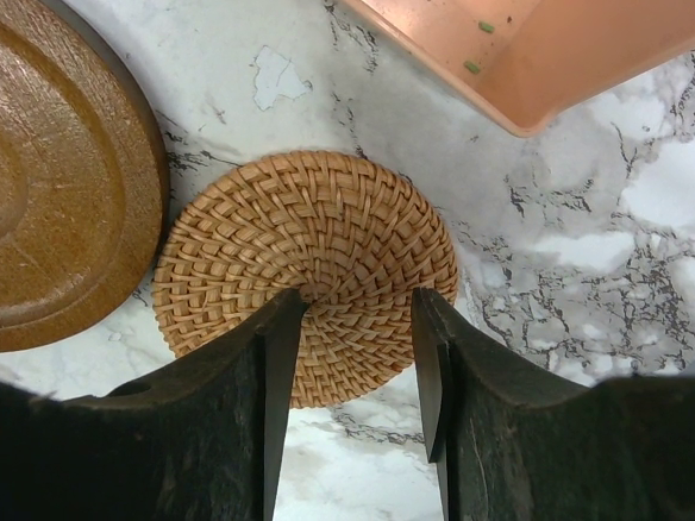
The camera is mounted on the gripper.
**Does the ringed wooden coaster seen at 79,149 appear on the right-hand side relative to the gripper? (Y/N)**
N.

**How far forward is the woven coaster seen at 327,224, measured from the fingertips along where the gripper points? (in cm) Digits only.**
1.4

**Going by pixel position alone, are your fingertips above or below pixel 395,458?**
Above.

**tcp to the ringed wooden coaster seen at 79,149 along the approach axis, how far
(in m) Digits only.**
0.013

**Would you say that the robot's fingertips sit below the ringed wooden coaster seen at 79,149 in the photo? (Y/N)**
Y.

